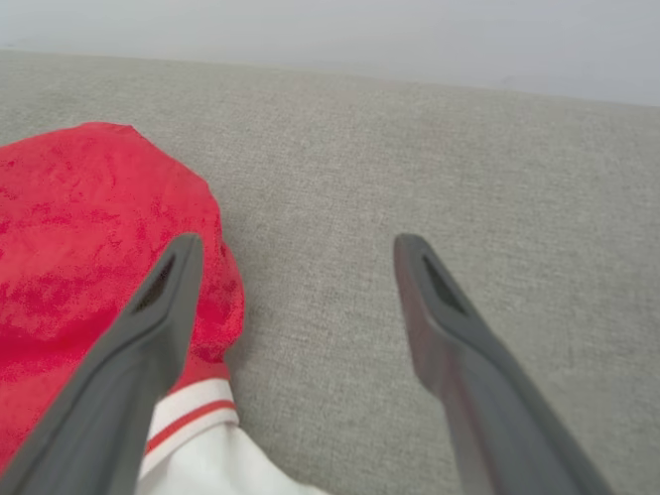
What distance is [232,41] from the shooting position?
602 millimetres

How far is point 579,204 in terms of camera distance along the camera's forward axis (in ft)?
0.906

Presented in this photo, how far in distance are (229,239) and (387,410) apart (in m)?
0.120

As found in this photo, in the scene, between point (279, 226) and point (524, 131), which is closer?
point (279, 226)

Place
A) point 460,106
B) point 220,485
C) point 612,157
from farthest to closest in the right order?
point 460,106 > point 612,157 > point 220,485

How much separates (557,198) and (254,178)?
0.572 ft

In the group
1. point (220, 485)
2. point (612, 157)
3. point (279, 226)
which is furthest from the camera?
point (612, 157)

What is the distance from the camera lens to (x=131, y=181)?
0.692 ft

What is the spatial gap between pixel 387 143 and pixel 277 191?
0.275 feet

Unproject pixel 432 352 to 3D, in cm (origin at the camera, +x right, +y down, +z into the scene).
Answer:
(1.7, 1.8, 8.6)

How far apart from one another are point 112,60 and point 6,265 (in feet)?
1.076

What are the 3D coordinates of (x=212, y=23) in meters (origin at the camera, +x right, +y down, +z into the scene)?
(-0.149, -0.286, 0.591)

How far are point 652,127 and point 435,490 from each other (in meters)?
0.297

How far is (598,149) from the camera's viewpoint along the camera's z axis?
31.5 cm

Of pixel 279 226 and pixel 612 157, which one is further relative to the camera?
pixel 612 157

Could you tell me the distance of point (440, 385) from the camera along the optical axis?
84 millimetres

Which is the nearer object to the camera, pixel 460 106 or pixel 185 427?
pixel 185 427

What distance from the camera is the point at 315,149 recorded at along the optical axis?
1.034 feet

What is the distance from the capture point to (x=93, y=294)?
19.1cm

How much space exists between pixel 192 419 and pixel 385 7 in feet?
1.640

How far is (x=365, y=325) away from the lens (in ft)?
0.729

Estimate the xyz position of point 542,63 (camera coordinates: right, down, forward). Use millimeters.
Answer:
(229, -200, 531)

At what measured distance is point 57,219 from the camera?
212 millimetres
